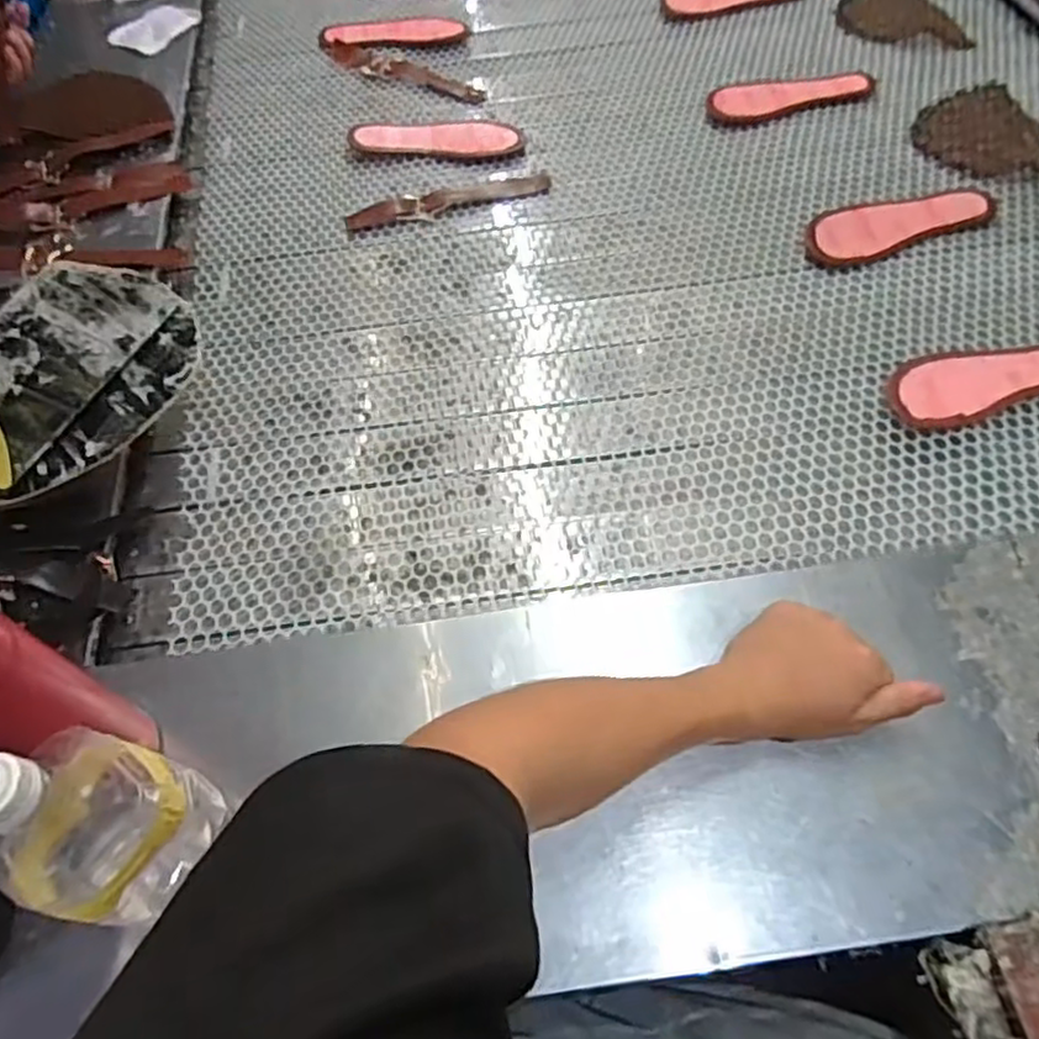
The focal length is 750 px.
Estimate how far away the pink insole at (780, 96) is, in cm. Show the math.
Edges: (706, 107), (873, 90)
Physical size ≈ 22.3 cm
Size in the image = √((873 - 706)² + (107 - 90)²) = 168 px
Depth = focal length · physical size / size in the image = 750 · 22.3 / 168 = 99.6 cm
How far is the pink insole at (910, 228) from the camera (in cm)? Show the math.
Edges: (805, 244), (995, 212)
Physical size ≈ 21.9 cm
Size in the image = √((995 - 805)² + (244 - 212)²) = 193 px
Depth = focal length · physical size / size in the image = 750 · 21.9 / 193 = 85.1 cm
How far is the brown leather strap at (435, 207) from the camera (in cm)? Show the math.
Edges: (344, 221), (552, 183)
Physical size ≈ 25.7 cm
Size in the image = √((552 - 344)² + (221 - 183)²) = 211 px
Depth = focal length · physical size / size in the image = 750 · 25.7 / 211 = 91.4 cm
